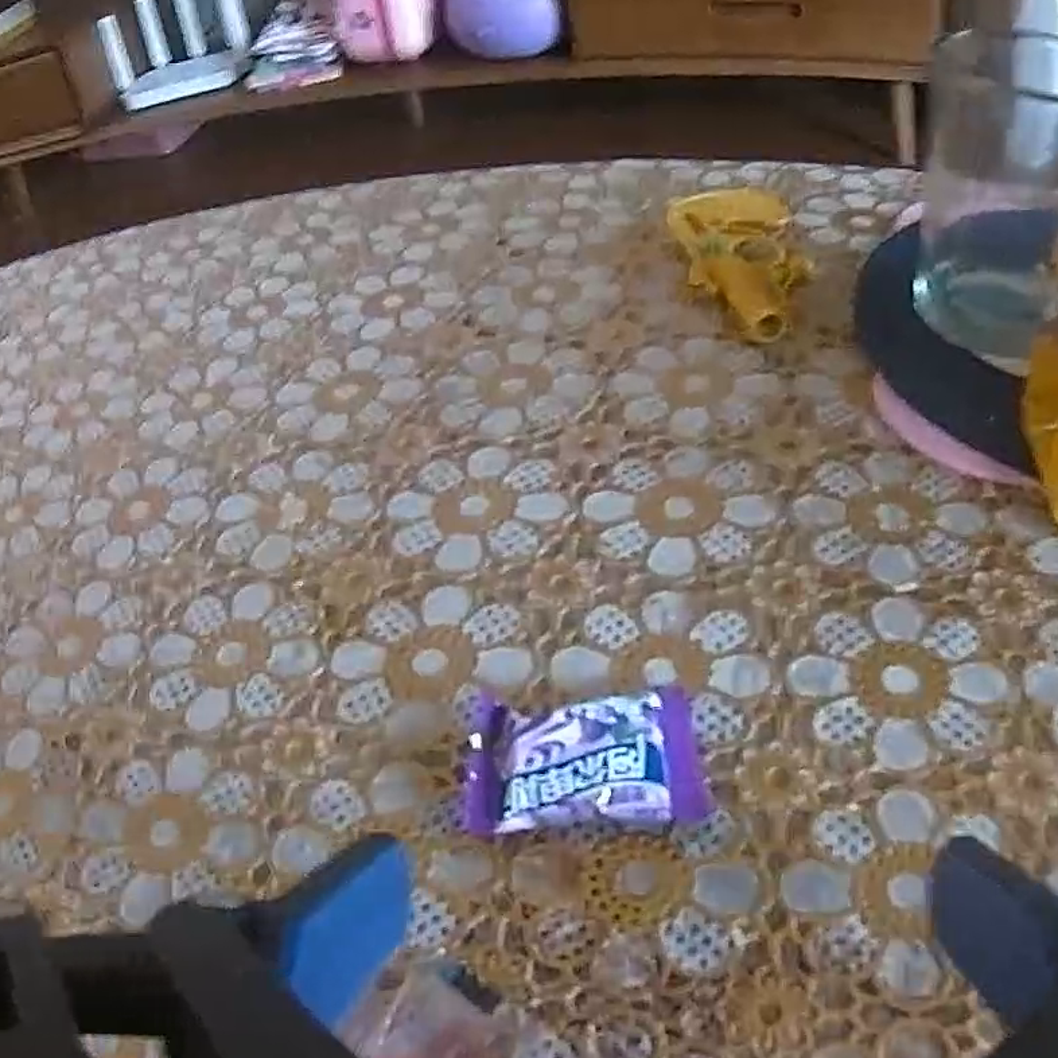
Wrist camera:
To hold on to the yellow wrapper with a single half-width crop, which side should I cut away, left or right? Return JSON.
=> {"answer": "left"}
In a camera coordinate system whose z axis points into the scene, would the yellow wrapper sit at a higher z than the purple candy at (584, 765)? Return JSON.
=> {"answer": "yes"}
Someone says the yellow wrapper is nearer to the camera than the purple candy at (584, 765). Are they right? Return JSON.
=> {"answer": "no"}
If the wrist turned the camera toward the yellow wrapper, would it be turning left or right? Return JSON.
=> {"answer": "right"}
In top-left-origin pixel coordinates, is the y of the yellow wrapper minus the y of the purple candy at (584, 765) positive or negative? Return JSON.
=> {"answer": "negative"}
